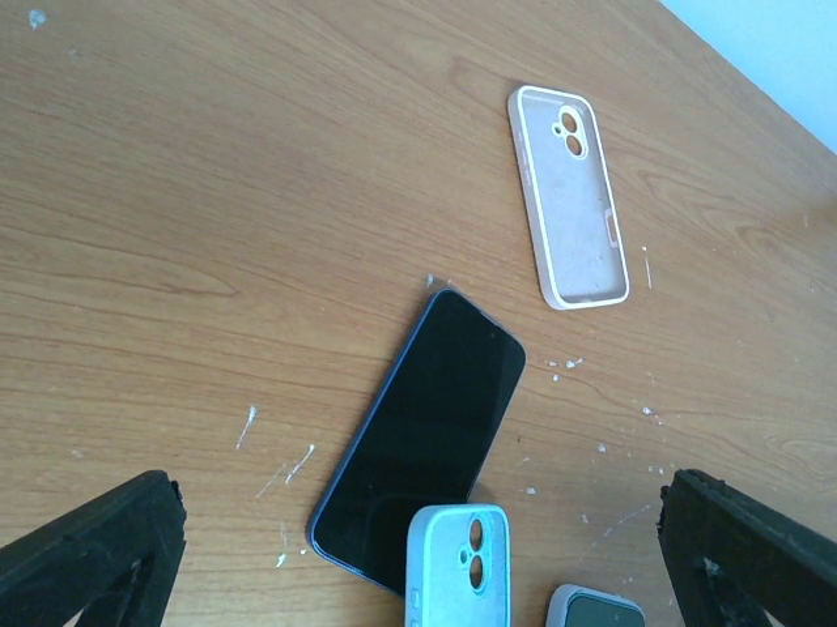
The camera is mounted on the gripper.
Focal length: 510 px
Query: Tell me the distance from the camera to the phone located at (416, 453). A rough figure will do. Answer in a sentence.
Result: That's 0.25 m.
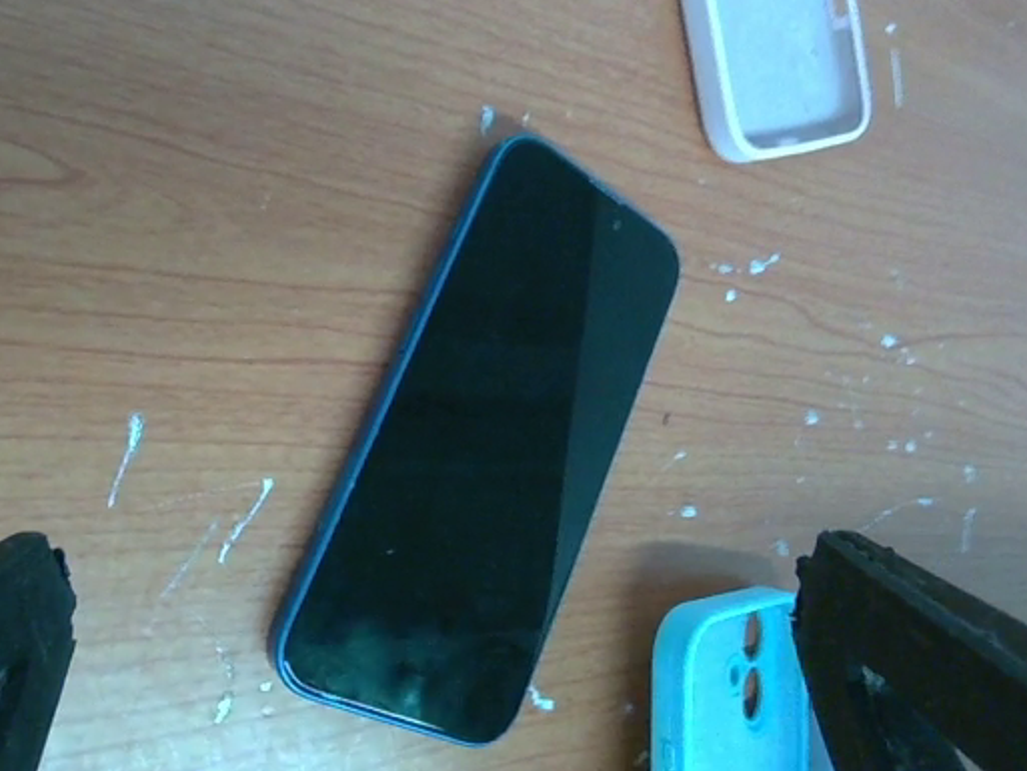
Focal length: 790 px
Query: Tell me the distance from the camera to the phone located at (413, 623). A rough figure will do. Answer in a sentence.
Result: That's 0.19 m.
